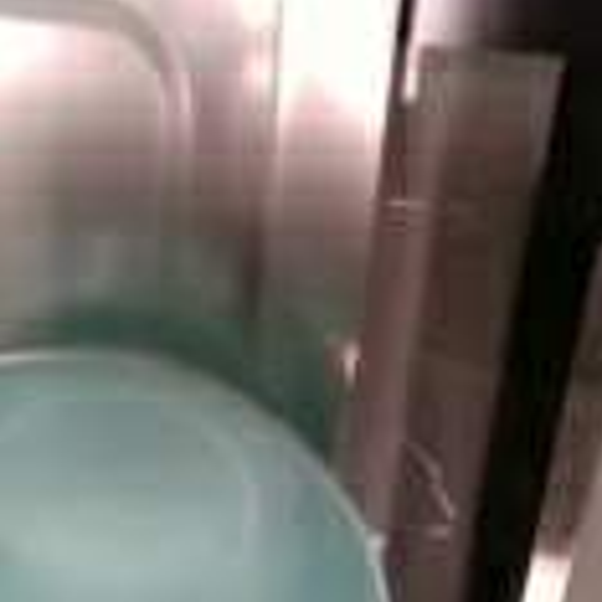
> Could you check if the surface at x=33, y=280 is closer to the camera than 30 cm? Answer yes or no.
Yes
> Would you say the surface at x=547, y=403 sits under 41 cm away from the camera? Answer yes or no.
Yes
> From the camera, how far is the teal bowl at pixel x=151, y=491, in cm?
Around 19.9 cm
